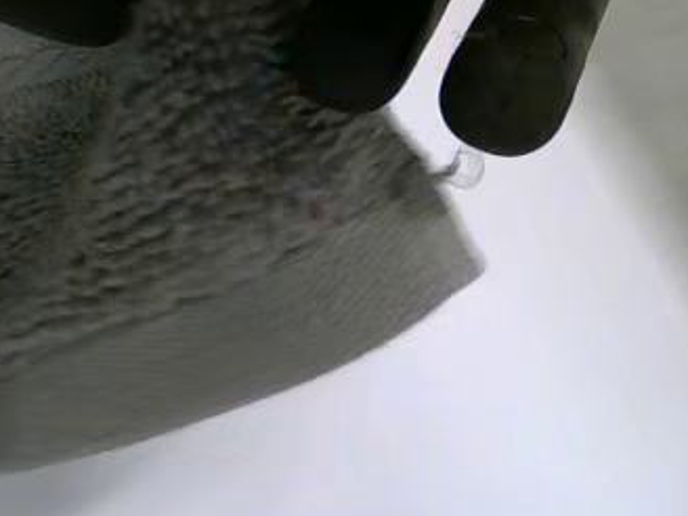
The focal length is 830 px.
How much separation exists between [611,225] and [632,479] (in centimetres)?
17.7

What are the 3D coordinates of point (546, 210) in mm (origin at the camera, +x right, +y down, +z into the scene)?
(119, -29, 508)

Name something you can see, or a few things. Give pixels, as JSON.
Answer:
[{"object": "towel", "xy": [1, 229]}]

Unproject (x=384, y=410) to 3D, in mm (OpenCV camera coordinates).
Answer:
(15, 58, 331)

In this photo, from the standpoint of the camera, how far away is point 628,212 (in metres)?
0.587

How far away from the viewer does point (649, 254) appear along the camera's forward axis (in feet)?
1.904

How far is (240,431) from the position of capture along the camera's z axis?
27.7 cm

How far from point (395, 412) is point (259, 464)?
7.5cm

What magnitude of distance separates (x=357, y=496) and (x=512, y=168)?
0.257 metres

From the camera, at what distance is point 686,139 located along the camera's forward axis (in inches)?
24.02

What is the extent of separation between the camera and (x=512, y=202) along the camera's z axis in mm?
482

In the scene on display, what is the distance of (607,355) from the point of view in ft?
1.571

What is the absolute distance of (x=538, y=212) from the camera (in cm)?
50.1

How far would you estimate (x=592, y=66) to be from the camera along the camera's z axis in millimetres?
624
